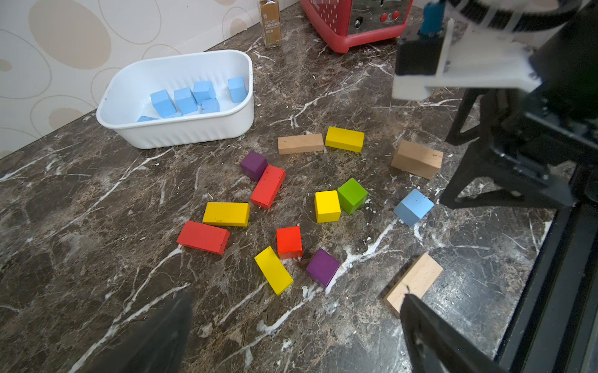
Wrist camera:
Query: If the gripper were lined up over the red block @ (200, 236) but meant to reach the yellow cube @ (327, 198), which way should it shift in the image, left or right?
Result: right
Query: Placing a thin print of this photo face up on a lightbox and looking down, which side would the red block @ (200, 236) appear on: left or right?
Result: left
